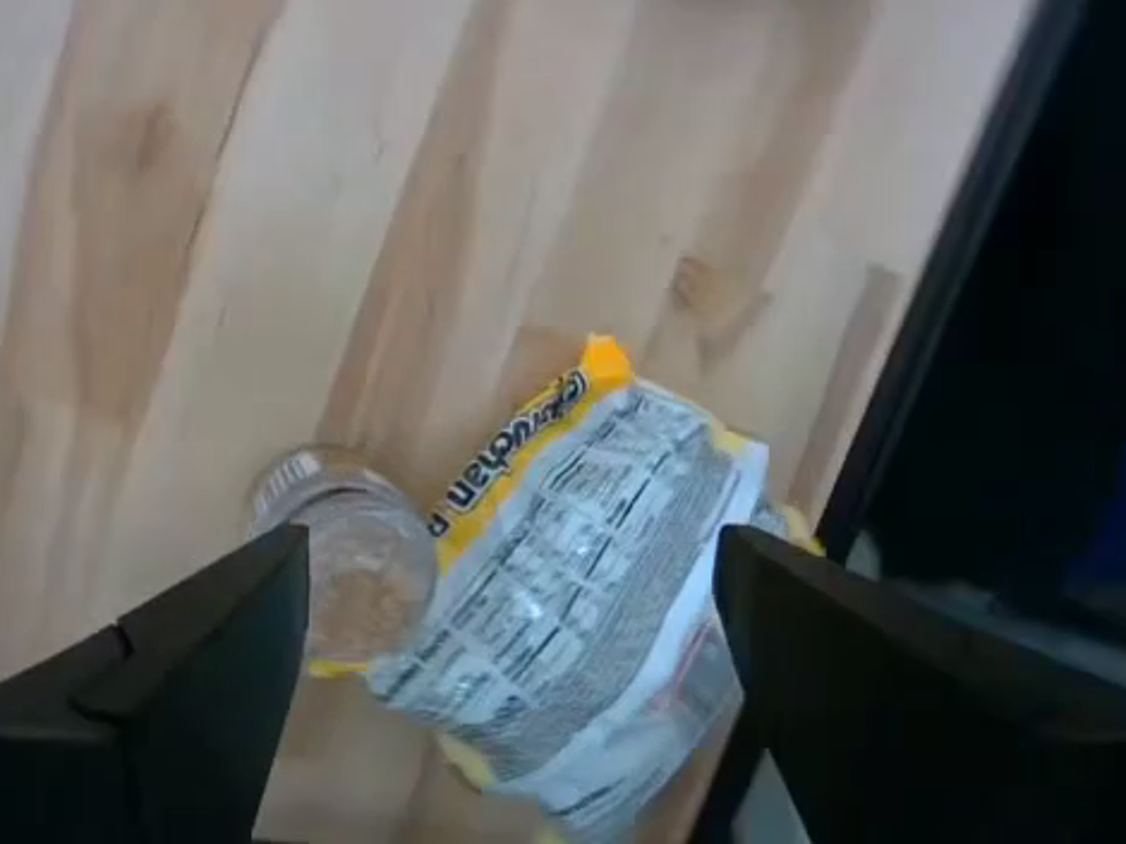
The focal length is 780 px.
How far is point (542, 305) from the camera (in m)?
0.23
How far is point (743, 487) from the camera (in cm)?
23.1
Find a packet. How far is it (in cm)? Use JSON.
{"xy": [600, 607], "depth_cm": 20.5}
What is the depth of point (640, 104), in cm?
22.7
